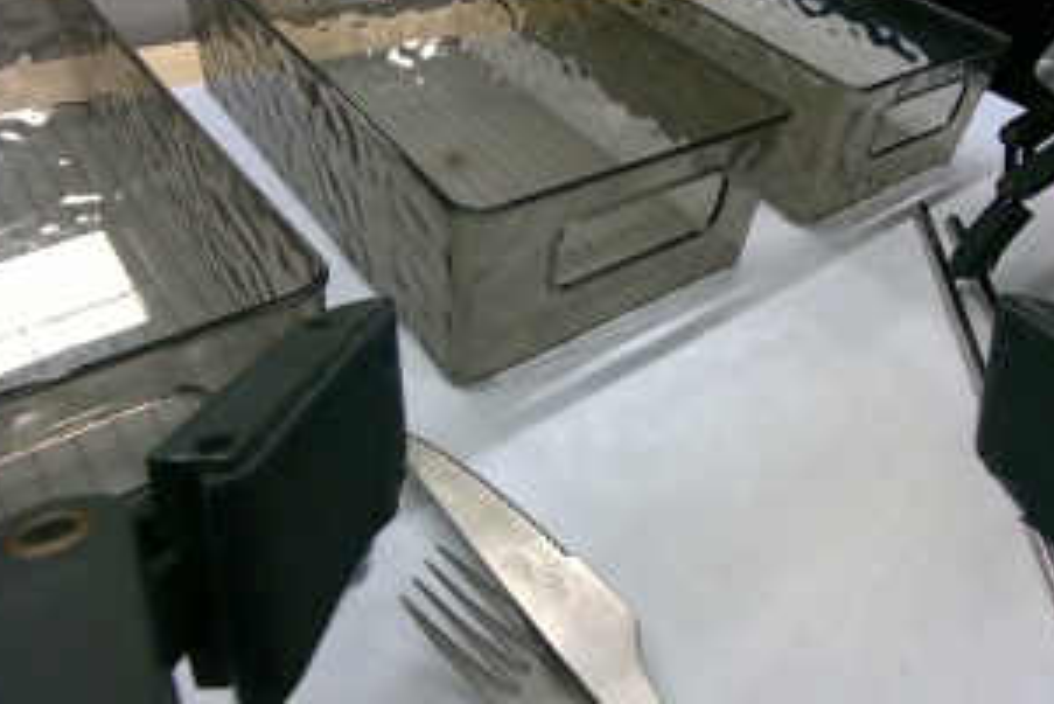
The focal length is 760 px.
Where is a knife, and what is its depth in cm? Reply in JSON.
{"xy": [569, 604], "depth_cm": 20.1}
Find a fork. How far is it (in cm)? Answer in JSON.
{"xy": [516, 670], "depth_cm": 19.4}
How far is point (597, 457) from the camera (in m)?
0.253
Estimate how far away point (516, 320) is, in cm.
25.9
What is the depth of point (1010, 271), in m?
0.378
